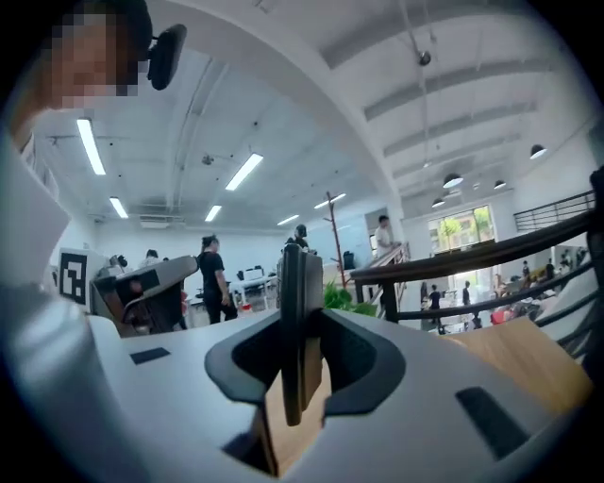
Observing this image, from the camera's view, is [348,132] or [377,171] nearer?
[348,132]

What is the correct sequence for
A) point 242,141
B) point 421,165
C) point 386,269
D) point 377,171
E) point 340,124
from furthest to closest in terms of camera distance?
point 421,165
point 242,141
point 377,171
point 340,124
point 386,269

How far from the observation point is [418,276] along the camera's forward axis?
49.3cm

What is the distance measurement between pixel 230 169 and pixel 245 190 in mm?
1245

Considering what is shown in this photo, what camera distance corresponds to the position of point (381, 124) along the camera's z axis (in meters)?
2.624

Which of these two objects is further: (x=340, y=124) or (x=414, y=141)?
(x=414, y=141)

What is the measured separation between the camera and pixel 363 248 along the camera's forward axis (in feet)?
17.358

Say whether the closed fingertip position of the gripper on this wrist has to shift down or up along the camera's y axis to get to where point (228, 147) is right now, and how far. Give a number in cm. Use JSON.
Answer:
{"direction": "up", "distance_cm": 215.3}

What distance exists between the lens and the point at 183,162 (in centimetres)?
255.5

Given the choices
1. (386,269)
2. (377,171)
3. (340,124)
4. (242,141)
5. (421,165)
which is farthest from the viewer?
(421,165)

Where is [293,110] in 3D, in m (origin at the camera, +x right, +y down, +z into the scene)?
(-0.216, -2.462, 2.168)

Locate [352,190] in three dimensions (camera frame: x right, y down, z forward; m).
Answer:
(1.869, -2.006, 5.370)

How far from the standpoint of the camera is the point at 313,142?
10.335 ft

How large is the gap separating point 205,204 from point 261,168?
2.933m

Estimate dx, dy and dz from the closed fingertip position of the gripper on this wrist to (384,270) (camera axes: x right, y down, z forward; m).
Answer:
(0.362, 0.081, 0.484)

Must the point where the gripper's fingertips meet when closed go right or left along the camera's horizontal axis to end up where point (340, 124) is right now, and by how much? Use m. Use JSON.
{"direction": "right", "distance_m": 0.313}

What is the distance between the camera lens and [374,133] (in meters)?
2.913

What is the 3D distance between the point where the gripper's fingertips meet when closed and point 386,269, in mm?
612

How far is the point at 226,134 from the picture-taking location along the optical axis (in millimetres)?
2318

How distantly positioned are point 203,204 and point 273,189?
2803 mm

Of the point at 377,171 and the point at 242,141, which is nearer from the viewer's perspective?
the point at 377,171

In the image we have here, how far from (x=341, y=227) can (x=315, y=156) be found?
3.156 metres

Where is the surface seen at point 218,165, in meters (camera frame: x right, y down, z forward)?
(-2.250, -1.946, 3.138)

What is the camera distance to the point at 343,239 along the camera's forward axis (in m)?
5.871

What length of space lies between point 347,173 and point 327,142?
5.629 ft

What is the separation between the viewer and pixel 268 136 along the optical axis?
8.809 feet

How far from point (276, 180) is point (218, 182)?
1866 millimetres
